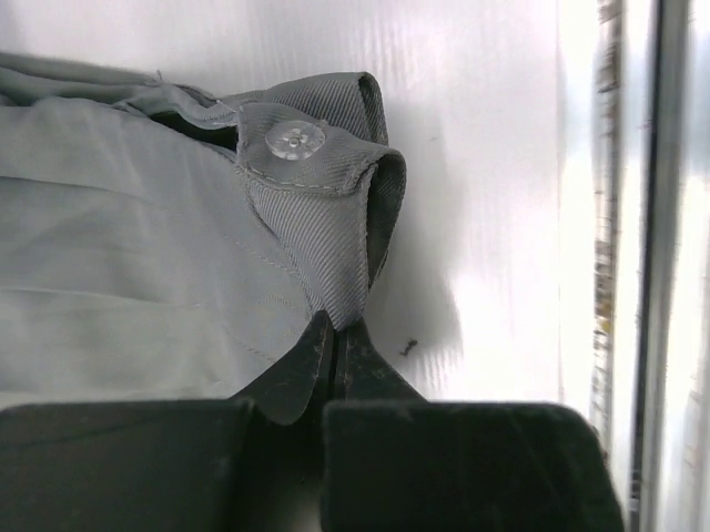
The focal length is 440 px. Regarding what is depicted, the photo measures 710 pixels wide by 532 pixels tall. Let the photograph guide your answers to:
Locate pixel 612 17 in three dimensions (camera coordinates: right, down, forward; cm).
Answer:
(9.4, -9.4, 15.8)

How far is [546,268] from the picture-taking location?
19.3 centimetres

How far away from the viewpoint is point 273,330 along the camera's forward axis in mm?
223

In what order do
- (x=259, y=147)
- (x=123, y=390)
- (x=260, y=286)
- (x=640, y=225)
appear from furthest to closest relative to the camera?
1. (x=123, y=390)
2. (x=260, y=286)
3. (x=640, y=225)
4. (x=259, y=147)

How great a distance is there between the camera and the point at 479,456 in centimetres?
3.1

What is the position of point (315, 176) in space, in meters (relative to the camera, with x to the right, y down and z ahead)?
(-0.012, -0.028, 0.126)

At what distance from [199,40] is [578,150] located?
0.174 metres

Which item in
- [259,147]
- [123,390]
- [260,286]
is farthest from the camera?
[123,390]

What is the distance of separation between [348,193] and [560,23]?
115 mm

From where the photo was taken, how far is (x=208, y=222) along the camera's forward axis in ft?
0.705

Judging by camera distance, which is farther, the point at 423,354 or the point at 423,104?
the point at 423,354

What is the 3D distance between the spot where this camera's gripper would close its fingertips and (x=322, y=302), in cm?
2.0

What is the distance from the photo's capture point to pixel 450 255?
0.662 feet

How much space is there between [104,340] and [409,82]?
226mm

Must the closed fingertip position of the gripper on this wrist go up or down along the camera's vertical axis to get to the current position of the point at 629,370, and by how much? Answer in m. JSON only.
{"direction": "down", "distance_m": 0.029}

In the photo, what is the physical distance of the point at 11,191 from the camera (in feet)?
0.769

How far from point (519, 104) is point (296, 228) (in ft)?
0.361

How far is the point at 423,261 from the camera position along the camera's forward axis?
0.206 metres

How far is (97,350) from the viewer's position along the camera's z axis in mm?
262

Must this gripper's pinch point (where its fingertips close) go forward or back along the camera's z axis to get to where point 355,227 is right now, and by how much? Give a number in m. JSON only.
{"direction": "back", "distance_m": 0.023}

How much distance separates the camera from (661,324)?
18.8 centimetres

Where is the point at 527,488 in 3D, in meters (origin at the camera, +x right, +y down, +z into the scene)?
(0.012, 0.015, 0.030)

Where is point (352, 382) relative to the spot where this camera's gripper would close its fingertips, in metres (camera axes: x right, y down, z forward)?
(0.005, 0.005, -0.065)

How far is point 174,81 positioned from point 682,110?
0.217 meters

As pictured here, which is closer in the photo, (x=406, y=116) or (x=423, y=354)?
(x=406, y=116)
